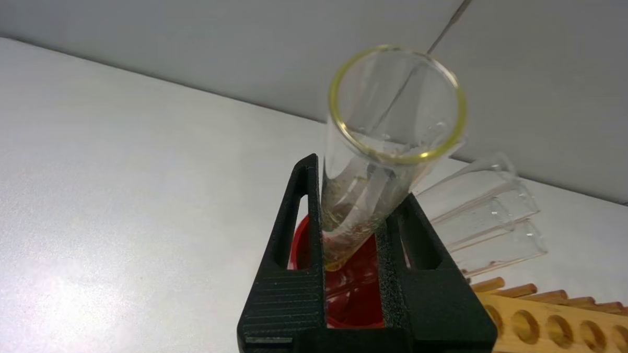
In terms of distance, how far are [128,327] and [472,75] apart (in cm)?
34.9

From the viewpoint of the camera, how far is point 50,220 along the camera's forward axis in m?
0.26

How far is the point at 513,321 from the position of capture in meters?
0.23

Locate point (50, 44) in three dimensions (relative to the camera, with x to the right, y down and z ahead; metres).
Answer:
(-0.252, -0.127, 0.320)

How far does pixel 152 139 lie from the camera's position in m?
0.31

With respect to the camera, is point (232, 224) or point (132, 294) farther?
point (232, 224)

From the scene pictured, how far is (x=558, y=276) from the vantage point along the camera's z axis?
1.222ft

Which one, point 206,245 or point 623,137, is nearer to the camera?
point 206,245

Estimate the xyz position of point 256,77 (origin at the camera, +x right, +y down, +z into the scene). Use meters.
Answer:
(-0.057, -0.098, 0.333)

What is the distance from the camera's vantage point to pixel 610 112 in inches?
12.99

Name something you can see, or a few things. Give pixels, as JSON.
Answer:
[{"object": "tube", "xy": [385, 148]}, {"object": "red cup", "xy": [349, 299]}]

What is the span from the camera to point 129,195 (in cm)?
28.3

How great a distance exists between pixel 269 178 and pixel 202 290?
0.386 feet

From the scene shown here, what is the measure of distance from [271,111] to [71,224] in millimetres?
210

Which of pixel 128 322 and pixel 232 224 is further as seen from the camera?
pixel 232 224

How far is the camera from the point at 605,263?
404mm

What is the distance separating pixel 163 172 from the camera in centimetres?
30.1

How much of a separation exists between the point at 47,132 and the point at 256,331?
0.32 metres
